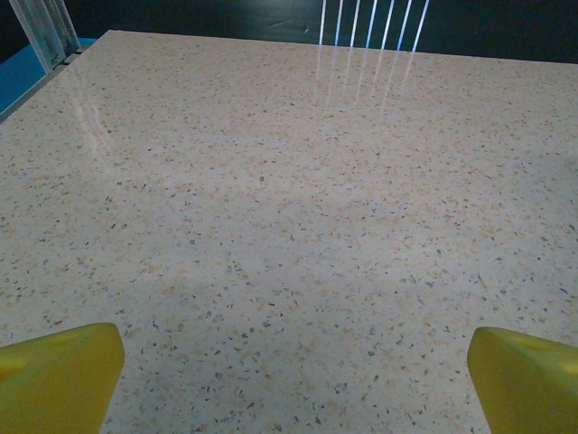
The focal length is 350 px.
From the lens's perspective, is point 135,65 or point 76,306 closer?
point 76,306

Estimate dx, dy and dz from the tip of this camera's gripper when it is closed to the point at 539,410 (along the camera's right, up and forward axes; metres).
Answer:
(0.047, -0.003, -0.025)

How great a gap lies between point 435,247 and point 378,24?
0.30m

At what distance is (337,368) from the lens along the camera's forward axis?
6.49 inches

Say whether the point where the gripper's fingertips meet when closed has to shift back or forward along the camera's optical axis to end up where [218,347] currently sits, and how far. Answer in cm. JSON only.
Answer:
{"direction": "forward", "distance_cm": 7.7}

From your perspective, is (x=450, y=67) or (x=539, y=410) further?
(x=450, y=67)

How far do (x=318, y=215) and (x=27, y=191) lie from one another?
19.7cm

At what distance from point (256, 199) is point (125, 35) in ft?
1.05

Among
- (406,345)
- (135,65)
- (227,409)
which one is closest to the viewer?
(227,409)

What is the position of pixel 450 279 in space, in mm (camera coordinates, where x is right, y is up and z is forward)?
(93, -36, 201)

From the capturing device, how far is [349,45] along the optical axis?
416mm

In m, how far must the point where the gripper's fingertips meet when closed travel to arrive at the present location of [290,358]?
0.08

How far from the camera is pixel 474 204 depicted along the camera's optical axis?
0.24 metres

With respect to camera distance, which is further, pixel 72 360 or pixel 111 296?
pixel 111 296

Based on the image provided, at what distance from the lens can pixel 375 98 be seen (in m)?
0.34

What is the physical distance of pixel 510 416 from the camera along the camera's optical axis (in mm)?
76

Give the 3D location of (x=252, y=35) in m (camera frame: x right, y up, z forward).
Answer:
(-0.044, 0.216, 0.418)

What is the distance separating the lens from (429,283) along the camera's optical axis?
7.81 inches

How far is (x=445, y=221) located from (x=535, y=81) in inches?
10.31

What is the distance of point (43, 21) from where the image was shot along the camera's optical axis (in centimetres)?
39.3

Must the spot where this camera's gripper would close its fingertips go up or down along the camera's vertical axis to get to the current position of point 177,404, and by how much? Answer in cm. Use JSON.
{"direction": "down", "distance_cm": 4.8}

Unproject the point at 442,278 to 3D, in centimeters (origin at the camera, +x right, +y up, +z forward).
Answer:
(8.9, -3.5, 20.1)

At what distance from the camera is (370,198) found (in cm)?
24.3

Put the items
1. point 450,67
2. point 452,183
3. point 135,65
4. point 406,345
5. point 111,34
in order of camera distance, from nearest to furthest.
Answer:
point 406,345, point 452,183, point 135,65, point 450,67, point 111,34

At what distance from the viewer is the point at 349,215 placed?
0.23m

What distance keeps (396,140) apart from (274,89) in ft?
0.42
